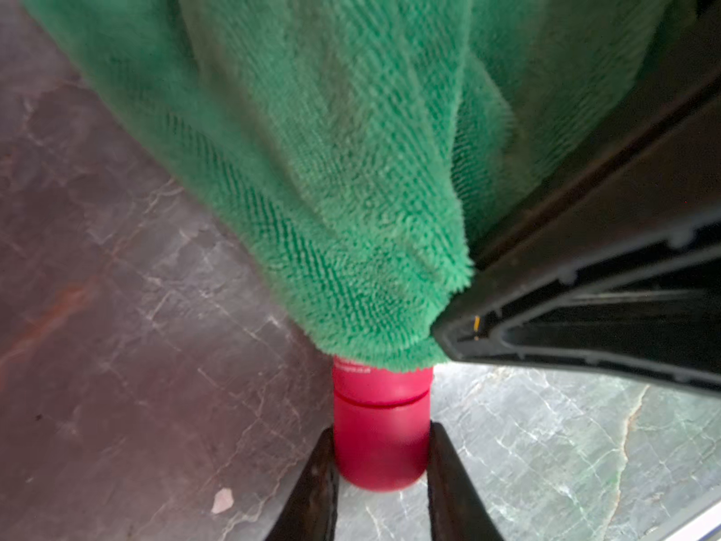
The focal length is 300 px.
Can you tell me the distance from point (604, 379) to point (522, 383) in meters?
0.036

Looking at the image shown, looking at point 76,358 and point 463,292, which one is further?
point 76,358

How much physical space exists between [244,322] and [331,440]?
1.72 inches

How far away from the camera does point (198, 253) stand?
0.097 meters

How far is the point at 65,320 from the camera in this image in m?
0.097

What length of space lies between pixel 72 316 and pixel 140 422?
0.120 feet

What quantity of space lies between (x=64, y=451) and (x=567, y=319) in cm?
14.9

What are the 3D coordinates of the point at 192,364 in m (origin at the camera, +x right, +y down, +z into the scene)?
(-0.053, 0.028, 0.101)

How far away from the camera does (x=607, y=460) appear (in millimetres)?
118

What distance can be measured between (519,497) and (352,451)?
3.35 inches

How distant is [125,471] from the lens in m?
0.103

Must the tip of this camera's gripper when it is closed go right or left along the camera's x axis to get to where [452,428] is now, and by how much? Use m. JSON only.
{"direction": "right", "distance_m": 0.027}

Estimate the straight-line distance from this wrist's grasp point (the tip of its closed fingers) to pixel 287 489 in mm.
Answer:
41

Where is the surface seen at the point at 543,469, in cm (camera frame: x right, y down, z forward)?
(7.3, 7.4, 11.6)

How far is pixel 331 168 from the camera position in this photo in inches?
2.40

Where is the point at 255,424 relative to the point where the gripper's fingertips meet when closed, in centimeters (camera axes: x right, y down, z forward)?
(-4.2, -0.1, 0.9)

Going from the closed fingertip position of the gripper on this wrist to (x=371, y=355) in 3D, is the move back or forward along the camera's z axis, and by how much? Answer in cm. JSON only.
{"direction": "back", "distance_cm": 2.4}

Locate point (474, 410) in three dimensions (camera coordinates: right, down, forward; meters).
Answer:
(0.043, 0.049, 0.110)

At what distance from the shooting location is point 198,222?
0.315 ft

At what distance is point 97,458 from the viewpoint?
0.102 m

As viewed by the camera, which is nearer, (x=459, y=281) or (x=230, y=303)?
(x=459, y=281)

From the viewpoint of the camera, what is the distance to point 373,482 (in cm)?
7.7

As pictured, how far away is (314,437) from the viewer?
0.107 metres

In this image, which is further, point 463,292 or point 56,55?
point 56,55
